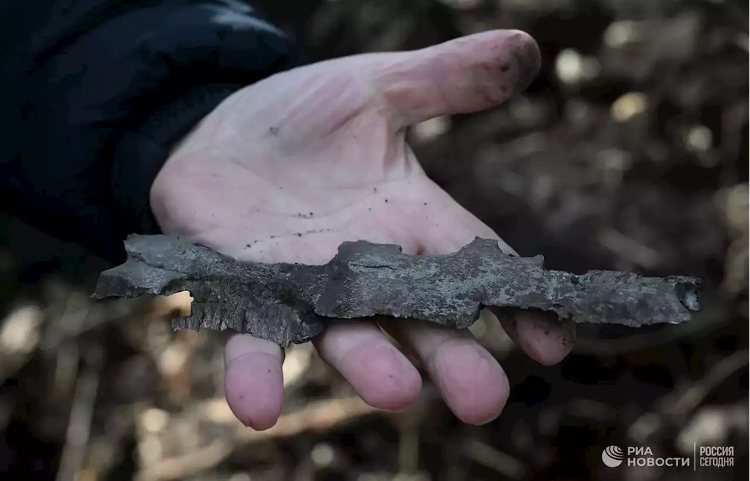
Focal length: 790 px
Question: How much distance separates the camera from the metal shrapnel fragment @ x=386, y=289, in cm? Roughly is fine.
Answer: 24 centimetres.

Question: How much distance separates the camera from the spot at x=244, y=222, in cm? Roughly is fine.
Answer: 27 centimetres.

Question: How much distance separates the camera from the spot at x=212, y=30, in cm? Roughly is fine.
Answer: 30 centimetres.

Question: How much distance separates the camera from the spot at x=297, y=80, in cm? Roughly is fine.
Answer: 29 centimetres.

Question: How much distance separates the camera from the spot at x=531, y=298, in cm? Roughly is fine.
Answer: 23 centimetres.

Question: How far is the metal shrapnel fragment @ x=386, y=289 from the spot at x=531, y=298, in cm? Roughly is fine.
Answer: 4 centimetres.

